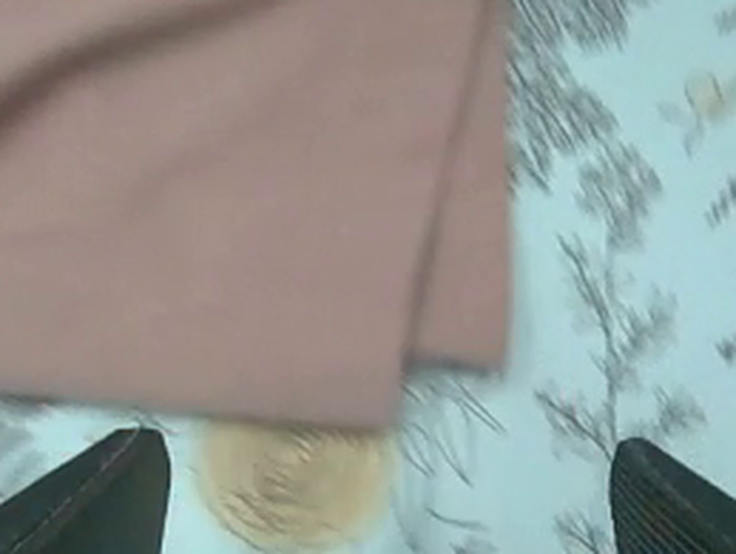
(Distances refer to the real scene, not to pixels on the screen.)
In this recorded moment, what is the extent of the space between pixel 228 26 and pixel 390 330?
73 mm

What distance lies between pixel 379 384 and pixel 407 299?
0.019 meters

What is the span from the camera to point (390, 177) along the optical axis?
9.24 inches

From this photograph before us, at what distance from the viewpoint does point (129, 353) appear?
226 millimetres

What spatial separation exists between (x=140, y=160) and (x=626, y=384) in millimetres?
111

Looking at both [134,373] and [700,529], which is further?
[134,373]

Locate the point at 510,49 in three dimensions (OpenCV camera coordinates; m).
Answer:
(0.030, -0.048, 0.240)

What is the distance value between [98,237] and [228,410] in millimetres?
45

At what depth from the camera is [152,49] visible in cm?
23.7

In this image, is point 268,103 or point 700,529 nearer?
point 700,529

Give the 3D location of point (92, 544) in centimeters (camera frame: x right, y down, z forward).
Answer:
(-2.9, 2.8, 11.7)

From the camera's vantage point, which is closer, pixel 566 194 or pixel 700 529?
pixel 700 529

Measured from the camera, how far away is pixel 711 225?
0.775ft

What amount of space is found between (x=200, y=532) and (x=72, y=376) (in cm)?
4.1

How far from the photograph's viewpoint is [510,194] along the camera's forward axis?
23.5 cm

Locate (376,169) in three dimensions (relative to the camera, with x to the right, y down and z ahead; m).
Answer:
(0.002, -0.022, 0.235)

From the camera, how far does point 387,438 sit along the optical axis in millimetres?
227

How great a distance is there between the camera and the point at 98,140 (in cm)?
23.4

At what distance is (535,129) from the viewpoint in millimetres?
238

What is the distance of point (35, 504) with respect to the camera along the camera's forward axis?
114 millimetres

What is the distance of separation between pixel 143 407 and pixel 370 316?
0.050m
